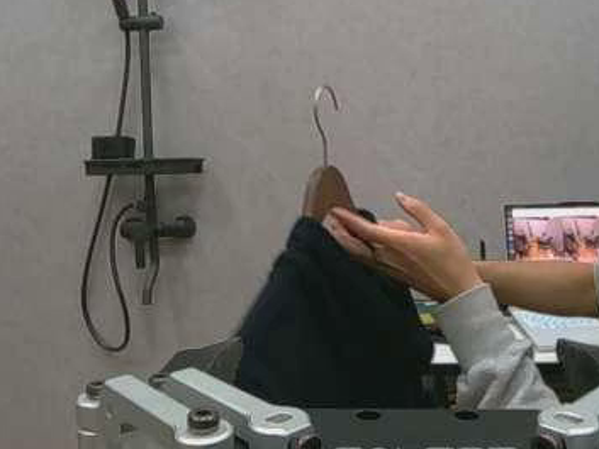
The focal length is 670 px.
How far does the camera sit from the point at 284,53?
173.0 centimetres

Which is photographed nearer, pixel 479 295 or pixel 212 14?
pixel 479 295

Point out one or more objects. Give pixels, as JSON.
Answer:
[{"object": "garment", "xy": [328, 322]}]

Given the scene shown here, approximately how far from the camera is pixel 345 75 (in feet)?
5.608

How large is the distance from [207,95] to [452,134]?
2.126 ft

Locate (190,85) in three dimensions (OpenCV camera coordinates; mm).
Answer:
(-281, -369, 1782)

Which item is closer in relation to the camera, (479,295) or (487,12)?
(479,295)

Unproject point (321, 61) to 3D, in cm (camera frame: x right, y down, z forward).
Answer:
(6.0, -42.3, 171.6)

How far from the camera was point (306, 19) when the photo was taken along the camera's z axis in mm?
1711

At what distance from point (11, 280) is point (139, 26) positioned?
78.9cm

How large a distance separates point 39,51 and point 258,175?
67.9cm

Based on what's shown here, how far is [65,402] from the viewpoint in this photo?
6.307 ft

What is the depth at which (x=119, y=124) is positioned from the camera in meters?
1.809

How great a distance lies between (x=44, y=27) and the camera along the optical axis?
1.832 metres

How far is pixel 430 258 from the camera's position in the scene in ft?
2.349

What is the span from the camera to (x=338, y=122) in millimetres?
1724

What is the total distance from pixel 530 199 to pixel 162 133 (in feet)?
3.222
